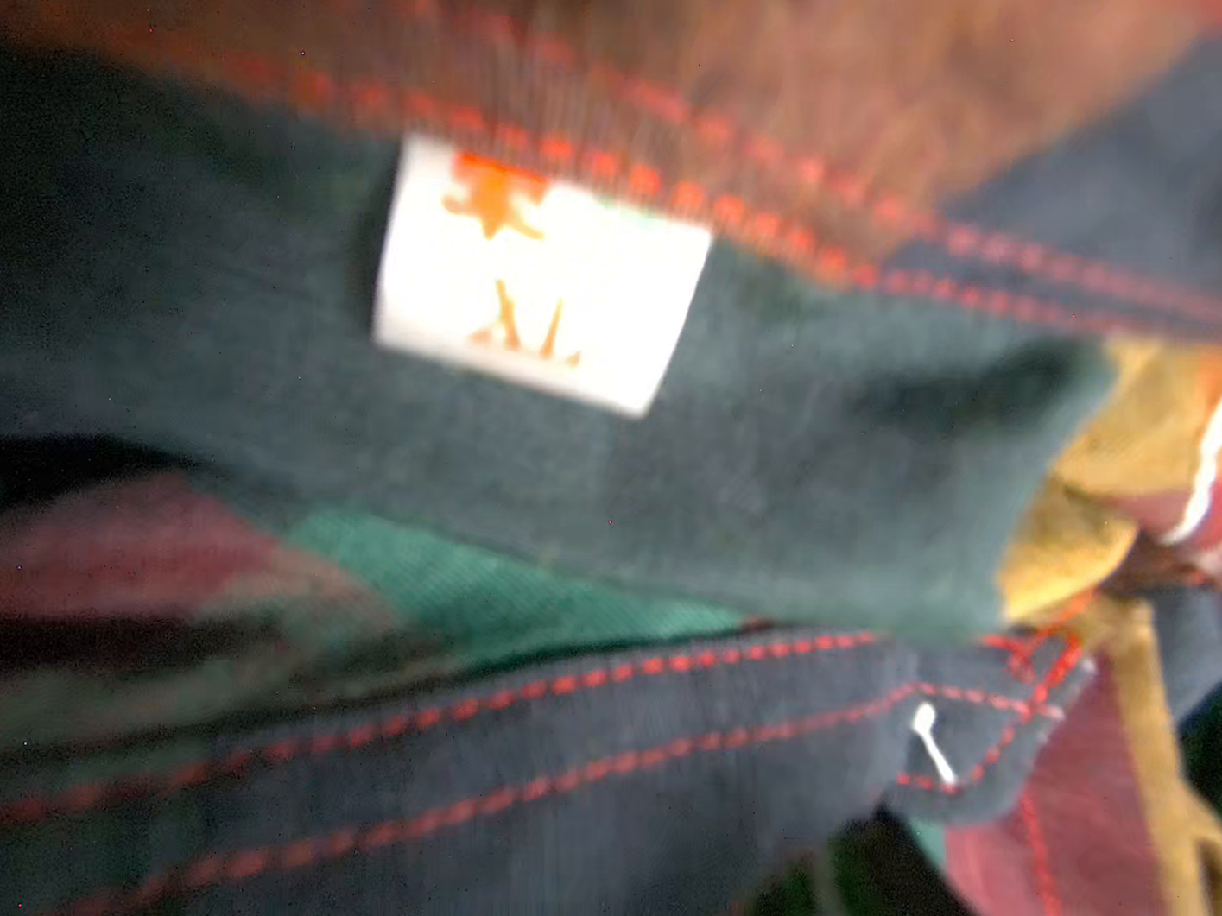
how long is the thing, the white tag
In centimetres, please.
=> ~3.0cm
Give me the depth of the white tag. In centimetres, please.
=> ~5.8cm
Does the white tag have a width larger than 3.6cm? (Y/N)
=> N
